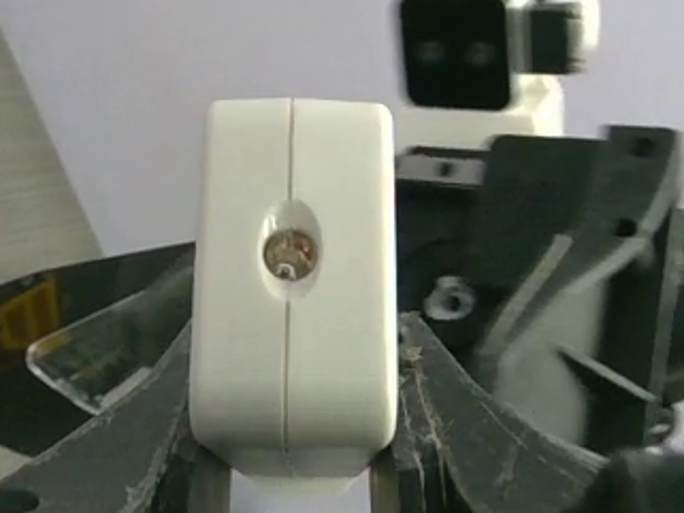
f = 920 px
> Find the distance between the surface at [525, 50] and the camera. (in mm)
304mm, roughly.
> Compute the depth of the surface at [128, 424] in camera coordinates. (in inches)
It's about 3.7in away.
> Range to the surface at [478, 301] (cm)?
It's about 27.3cm away.
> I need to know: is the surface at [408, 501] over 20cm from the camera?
No
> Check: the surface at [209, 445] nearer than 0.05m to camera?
No
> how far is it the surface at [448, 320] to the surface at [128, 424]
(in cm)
18.6cm
